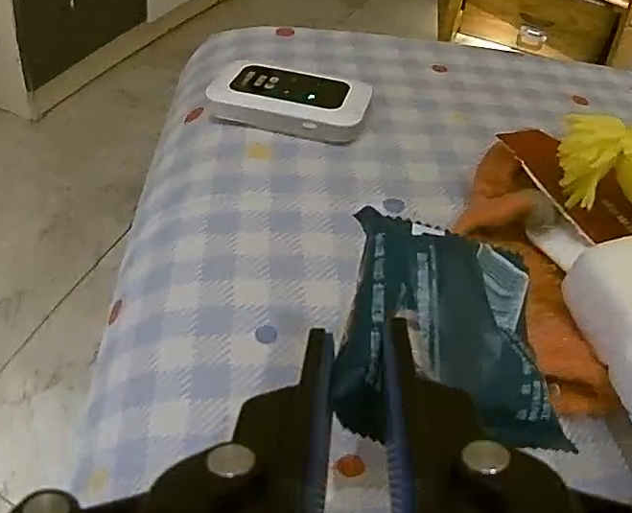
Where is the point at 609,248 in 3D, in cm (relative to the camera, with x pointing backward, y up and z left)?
(-20.8, 0.1, -11.2)

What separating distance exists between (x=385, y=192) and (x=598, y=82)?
0.269 meters

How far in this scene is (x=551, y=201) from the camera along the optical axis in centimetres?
26.0

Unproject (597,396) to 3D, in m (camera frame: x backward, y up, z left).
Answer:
(-0.209, -0.057, -0.109)

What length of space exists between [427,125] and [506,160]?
85 millimetres

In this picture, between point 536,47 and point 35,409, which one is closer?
point 35,409

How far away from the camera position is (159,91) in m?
1.152

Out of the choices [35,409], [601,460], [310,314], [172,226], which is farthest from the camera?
[35,409]

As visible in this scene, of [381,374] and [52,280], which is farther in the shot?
[52,280]

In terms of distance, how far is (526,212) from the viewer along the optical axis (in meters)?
0.261

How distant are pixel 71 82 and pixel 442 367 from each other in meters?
1.170

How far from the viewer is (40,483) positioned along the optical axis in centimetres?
58.1

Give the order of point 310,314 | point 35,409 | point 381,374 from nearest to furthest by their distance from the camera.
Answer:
point 381,374
point 310,314
point 35,409

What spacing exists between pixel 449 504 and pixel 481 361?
5.8cm

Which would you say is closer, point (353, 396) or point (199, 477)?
point (199, 477)

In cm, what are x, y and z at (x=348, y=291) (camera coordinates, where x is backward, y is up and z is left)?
(-25.8, -1.5, -1.4)

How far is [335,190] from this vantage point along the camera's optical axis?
306mm

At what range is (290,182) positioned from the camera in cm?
30.8

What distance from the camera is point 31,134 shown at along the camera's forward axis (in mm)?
1015

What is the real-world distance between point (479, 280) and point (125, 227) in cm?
80.8

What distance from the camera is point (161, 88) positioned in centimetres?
115.9

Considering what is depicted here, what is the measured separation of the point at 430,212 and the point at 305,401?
22.1cm

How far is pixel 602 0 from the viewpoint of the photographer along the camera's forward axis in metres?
1.165
